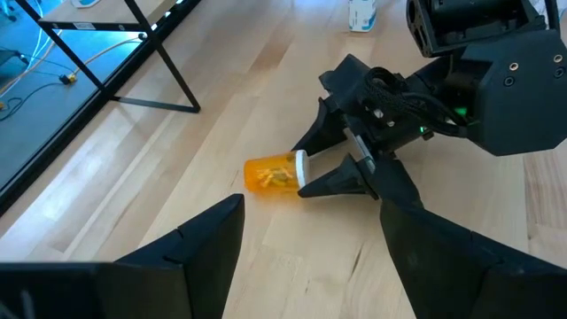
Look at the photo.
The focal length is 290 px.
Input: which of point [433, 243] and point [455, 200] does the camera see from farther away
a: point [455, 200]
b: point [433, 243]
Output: a: point [455, 200]
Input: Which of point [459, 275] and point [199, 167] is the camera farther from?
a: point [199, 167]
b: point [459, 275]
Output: a: point [199, 167]
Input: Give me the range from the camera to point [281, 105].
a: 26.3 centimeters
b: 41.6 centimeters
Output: b: 41.6 centimeters
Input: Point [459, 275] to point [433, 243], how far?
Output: 1.0 centimeters
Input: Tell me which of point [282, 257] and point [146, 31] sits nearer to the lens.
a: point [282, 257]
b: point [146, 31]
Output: a: point [282, 257]
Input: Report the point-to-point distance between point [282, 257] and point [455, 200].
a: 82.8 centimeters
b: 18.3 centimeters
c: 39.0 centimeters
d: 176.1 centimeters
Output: b: 18.3 centimeters
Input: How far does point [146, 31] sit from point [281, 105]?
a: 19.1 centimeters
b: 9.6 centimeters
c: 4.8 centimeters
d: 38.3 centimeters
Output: a: 19.1 centimeters
